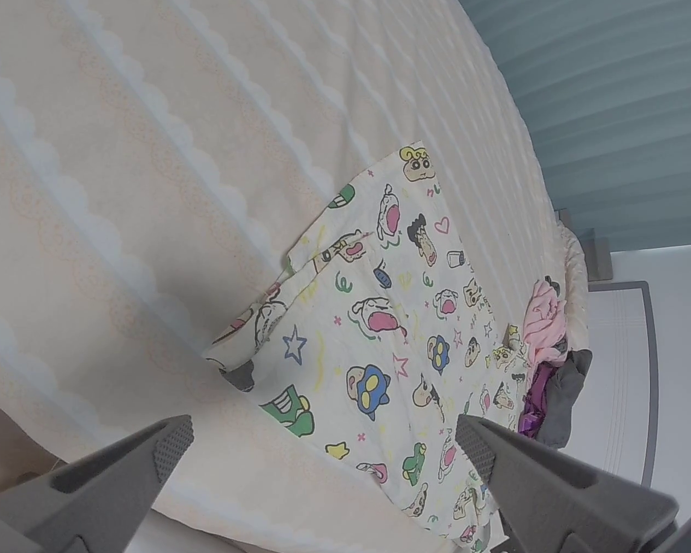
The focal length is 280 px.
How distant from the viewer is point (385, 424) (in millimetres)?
235

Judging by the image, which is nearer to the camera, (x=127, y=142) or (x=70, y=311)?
(x=70, y=311)

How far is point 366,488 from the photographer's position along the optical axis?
8.94 inches

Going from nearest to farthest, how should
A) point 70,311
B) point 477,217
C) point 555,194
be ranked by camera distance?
point 70,311 < point 477,217 < point 555,194

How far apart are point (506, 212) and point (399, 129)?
0.390 m

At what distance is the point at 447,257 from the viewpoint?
1.191 feet

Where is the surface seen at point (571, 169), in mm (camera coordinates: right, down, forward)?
(1209, -568, 1235)

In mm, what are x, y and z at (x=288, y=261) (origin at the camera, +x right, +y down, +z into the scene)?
(-41, -11, 202)

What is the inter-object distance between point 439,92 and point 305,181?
37.3 centimetres

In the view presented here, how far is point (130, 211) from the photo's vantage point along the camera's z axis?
130mm

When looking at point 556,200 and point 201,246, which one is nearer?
point 201,246

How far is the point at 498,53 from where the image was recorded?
1.014 m

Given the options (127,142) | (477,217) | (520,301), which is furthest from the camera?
(520,301)

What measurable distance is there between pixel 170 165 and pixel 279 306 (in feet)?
0.368

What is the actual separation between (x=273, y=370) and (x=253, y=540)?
15.6cm

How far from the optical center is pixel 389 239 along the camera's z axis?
0.280 metres

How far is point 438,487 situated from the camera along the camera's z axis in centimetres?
29.5

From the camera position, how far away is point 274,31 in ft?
0.692

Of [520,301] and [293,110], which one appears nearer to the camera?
[293,110]

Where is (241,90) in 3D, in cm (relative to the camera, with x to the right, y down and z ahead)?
(-7.7, -14.3, 18.6)

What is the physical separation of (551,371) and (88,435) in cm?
87.4

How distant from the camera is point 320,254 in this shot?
0.213 meters

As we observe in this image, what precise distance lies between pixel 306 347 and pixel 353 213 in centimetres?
12.3
